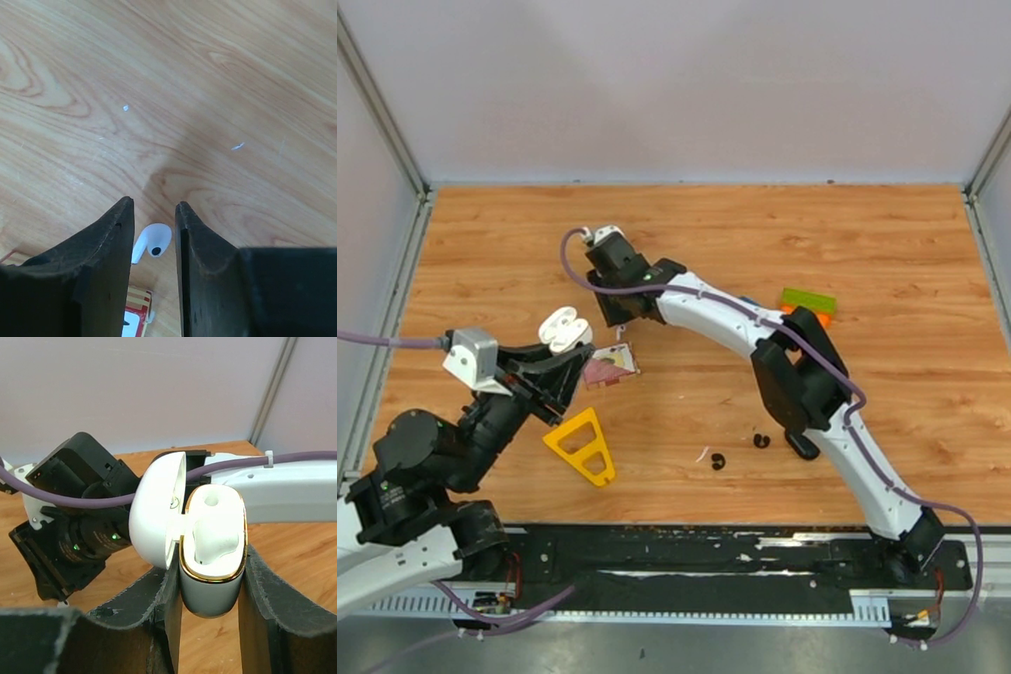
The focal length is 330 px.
So is the charging case at x=213, y=591 further from the camera than 2 in, would you say? Write 1 for yes and 0 for no.
Answer: 1
What's the depth of the point at x=15, y=400 in this frame? Use inches. Just the number.
Answer: 25.9
How far is the point at x=234, y=426 from where the picture was taken? Use inches. Just the number.
Answer: 39.3
Estimate the camera's range to the point at x=54, y=647. Use inches. Just the number.
Answer: 1.3
Compared to the point at x=168, y=607, how much farther from the lens is the point at x=303, y=388? Use inches. Just the number.
Answer: 31.4
What's the range from the camera to the point at x=235, y=435? Use inches. Just the number.
Answer: 40.3
